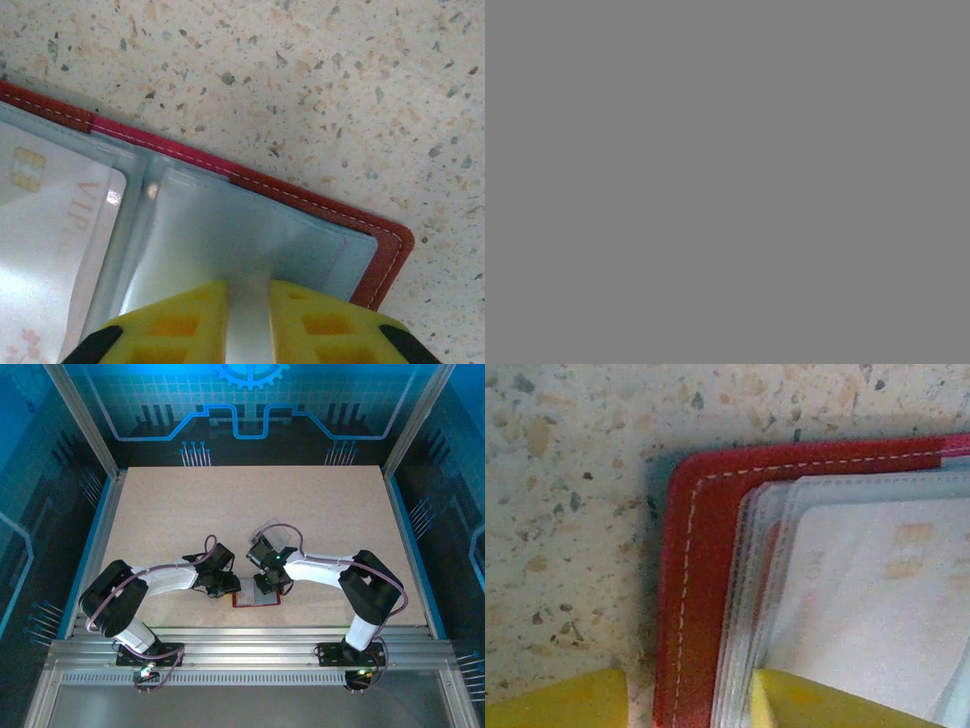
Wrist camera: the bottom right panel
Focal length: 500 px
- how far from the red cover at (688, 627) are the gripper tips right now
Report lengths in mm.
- Roughly 13 mm.
